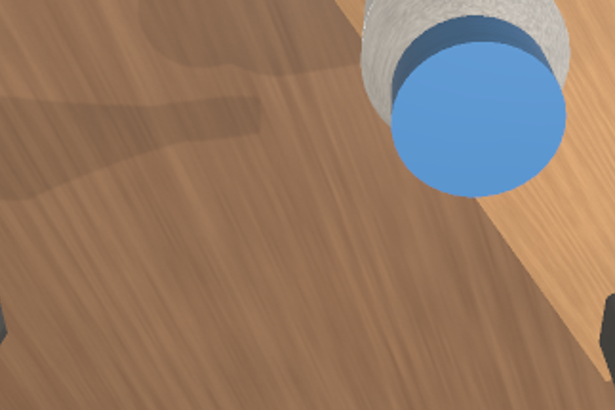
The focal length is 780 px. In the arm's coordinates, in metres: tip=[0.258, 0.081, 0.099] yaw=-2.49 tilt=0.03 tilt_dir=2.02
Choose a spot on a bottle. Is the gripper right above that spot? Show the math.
Bottle: at (463, 50)
Where the gripper would land: (338, 64)
Error right in the image: about 0.027 m
Error up in the image: about 0.040 m
Image right, in the arm's axes = (cos(yaw), sin(yaw)) = (cos(-2.49), sin(-2.49)) = (-0.795, -0.606)
Image up, in the arm's axes = (-sin(yaw), cos(yaw)) = (0.606, -0.795)
Move = error right * image right + error up * image up = 0.027 * (-0.795, -0.606) + 0.040 * (0.606, -0.795) = (0.003, -0.048) m
Goal = tip + move = (0.258, 0.081) + (0.003, -0.048) = (0.261, 0.033) m
Length of the move = sqrt(0.003^2 + (-0.048)^2) = 0.048 m
Lined up (within 0.02 m)? 0.048 >= 0.02, so no
